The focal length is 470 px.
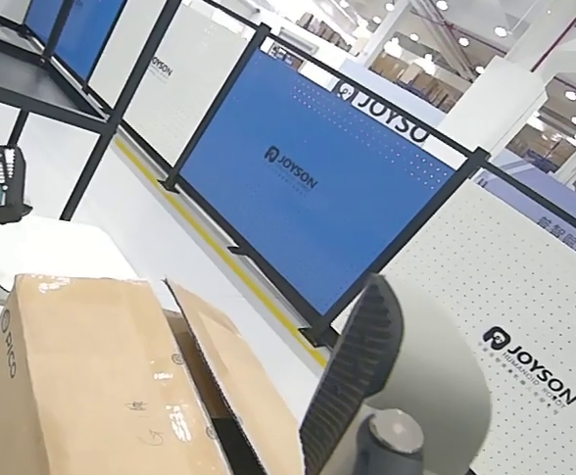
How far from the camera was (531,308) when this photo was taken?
2.270 metres

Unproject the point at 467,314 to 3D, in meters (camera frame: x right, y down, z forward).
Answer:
(0.744, 0.363, 2.370)

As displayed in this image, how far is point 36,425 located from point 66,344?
0.219ft

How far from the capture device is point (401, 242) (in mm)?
2542

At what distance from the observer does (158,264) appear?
2156 millimetres

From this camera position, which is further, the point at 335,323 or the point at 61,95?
the point at 335,323

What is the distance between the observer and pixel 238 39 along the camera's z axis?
3119 mm

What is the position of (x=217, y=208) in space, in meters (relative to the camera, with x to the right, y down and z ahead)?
(-0.463, -0.143, 3.071)

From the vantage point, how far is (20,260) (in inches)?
23.86

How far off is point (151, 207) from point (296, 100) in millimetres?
1036

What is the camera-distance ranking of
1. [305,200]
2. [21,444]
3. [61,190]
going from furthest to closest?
[305,200] → [61,190] → [21,444]

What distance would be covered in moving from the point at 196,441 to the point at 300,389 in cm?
189.3

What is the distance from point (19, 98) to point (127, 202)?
1809 mm

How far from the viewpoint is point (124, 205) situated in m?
2.428

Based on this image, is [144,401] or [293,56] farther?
[293,56]

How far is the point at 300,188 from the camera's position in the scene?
2.820 metres

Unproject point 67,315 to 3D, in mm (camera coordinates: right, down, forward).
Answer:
(-161, 62, 322)

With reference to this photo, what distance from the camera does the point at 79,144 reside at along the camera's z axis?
107.69 inches

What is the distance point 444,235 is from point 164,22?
186.0 centimetres

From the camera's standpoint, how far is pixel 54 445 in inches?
9.20

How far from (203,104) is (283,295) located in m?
1.370

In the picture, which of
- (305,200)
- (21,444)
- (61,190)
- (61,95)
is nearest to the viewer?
(21,444)

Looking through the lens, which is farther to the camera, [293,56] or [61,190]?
[293,56]
